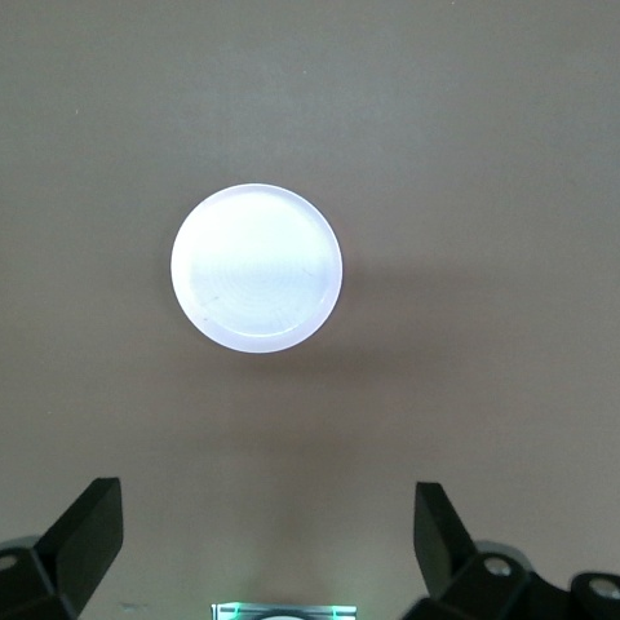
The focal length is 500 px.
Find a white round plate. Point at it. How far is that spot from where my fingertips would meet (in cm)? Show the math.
Where the fingertips would meet: at (272, 494), depth ≈ 16.4 cm
White round plate: at (255, 261), depth ≈ 55.4 cm
Ahead = object depth - fingertip depth = 55.4 - 16.4 = 39.0 cm
Right of the fingertips ≈ -4.5 cm
Down from the fingertips ≈ -11.6 cm
Straight-line distance = √(ahead² + right² + down²) = √(39.0² + (-4.5)² + (-11.6)²) = 40.9 cm
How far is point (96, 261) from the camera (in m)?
0.56
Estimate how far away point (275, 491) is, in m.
0.62
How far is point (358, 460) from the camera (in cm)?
61.2
